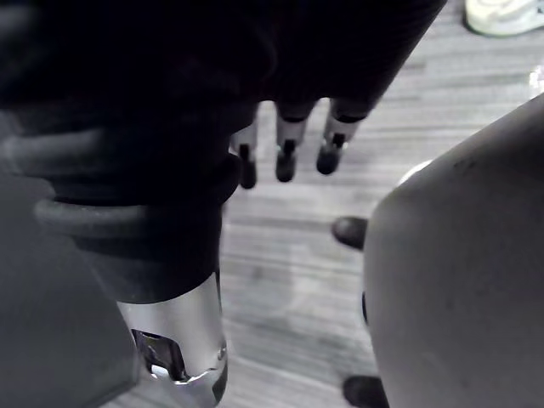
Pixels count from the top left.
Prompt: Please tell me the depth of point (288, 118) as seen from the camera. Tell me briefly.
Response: 12.5 cm.

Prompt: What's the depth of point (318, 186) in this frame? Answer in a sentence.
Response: It's 56.3 cm away.

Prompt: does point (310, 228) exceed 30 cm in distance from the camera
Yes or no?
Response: Yes

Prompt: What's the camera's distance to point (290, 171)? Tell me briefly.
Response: About 18.2 cm from the camera.

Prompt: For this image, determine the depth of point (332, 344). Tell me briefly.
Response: 53.1 cm from the camera.

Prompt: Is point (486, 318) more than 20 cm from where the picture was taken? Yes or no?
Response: No

